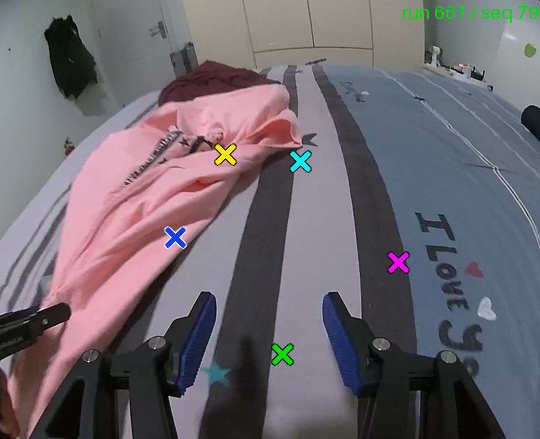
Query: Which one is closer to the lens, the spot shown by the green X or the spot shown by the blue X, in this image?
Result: the spot shown by the green X
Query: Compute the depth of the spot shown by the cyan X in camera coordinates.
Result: 28.8 cm
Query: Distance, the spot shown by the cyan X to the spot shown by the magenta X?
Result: 17.0 cm
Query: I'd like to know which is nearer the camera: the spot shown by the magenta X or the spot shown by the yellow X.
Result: the spot shown by the magenta X
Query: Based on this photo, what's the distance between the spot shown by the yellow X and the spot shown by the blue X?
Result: 11.8 cm
